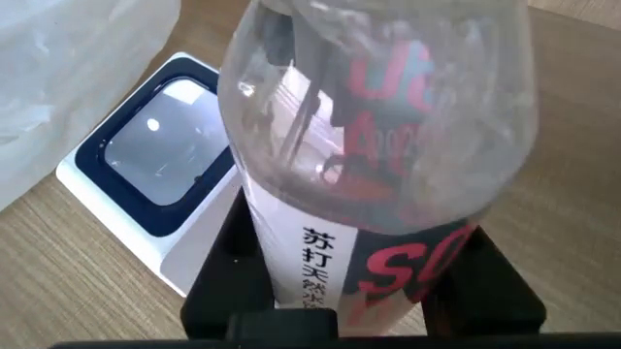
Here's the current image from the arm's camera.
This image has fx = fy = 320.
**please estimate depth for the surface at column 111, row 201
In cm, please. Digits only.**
16.0

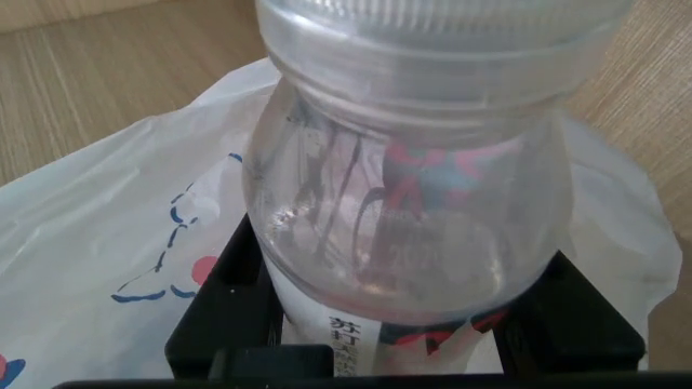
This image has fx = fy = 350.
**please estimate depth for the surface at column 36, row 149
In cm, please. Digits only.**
27.2

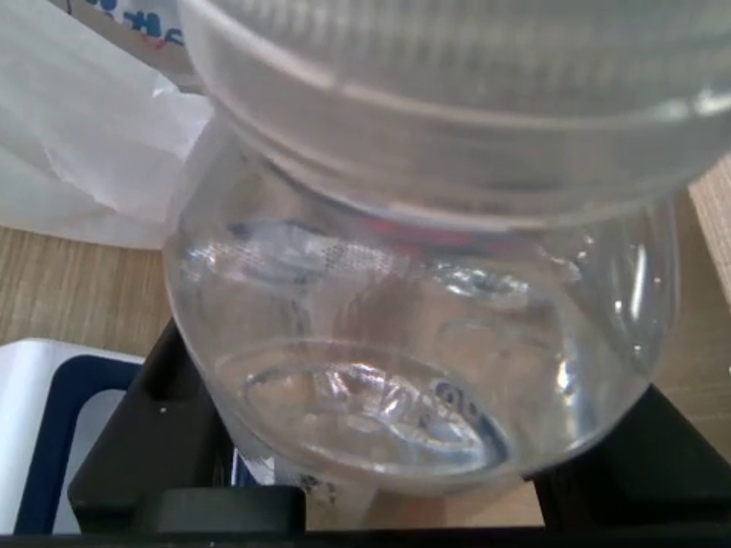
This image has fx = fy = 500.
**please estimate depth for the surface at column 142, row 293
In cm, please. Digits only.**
26.0

